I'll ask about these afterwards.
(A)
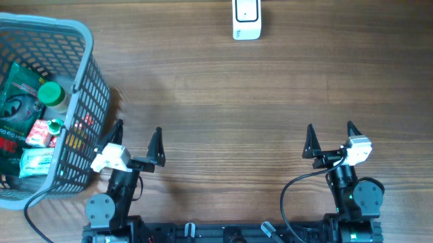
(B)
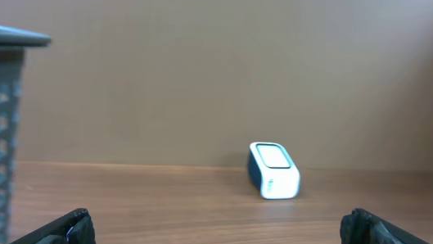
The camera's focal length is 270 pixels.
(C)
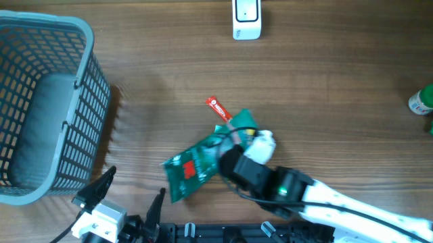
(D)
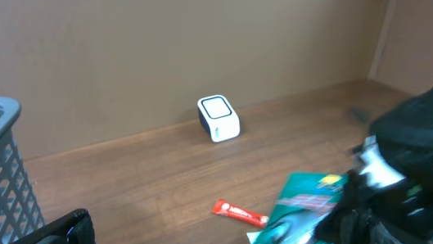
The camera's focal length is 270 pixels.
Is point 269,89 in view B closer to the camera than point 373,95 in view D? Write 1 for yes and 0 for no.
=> 1
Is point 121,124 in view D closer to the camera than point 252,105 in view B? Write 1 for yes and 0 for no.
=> 0
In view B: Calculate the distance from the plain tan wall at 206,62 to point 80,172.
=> about 35.7 cm
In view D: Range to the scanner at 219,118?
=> about 72.9 cm
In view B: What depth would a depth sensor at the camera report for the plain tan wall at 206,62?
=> about 60.1 cm
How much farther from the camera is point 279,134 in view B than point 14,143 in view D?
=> 34.8 cm
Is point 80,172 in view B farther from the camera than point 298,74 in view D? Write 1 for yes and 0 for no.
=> 0
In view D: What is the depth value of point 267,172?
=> about 62.5 cm
